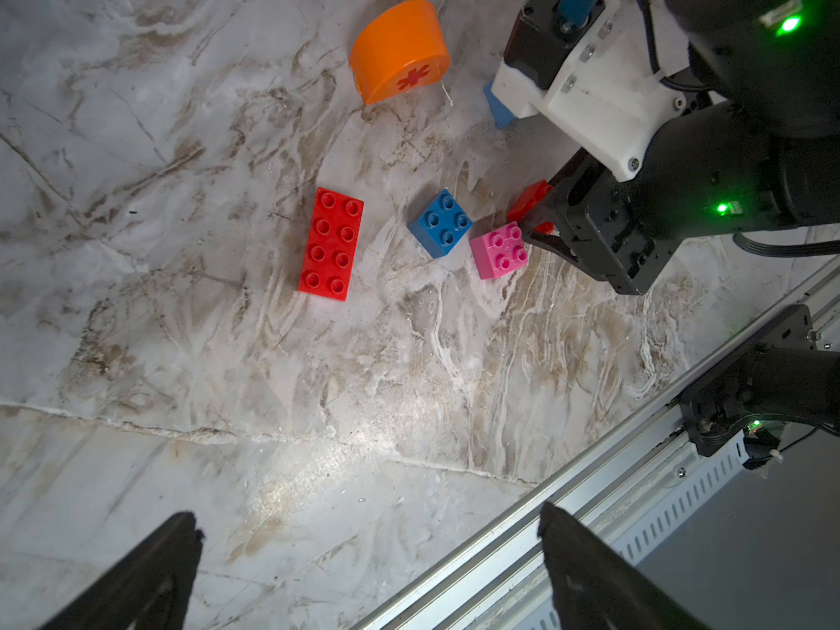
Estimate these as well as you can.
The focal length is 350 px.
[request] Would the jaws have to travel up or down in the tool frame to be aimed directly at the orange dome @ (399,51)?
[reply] Up
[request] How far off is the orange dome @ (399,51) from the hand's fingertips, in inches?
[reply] 10 in
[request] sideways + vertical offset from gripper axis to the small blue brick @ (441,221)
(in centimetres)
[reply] Right: 5 cm, up: 4 cm
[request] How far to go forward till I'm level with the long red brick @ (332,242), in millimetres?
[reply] 165 mm
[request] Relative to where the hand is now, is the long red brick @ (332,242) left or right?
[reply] Left
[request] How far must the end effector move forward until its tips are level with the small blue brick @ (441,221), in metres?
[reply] 0.19 m
